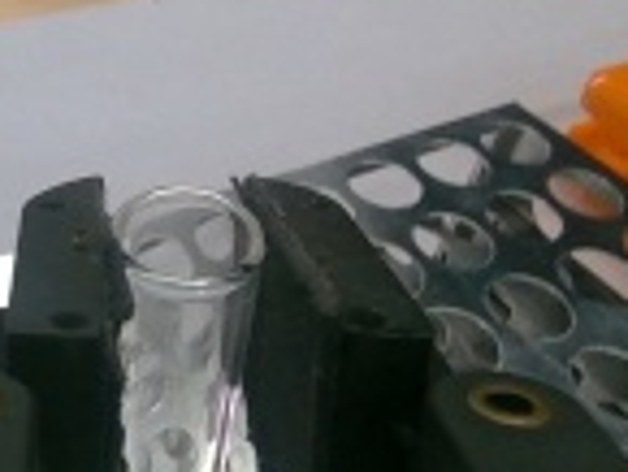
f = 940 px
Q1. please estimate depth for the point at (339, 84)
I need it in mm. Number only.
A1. 419

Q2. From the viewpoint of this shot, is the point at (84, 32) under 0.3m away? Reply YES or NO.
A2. NO.

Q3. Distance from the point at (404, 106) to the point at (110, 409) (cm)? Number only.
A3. 34.6

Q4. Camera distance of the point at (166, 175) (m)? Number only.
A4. 0.346

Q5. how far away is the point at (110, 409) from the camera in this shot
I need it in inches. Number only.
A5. 3.2

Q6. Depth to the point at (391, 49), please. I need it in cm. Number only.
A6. 45.0

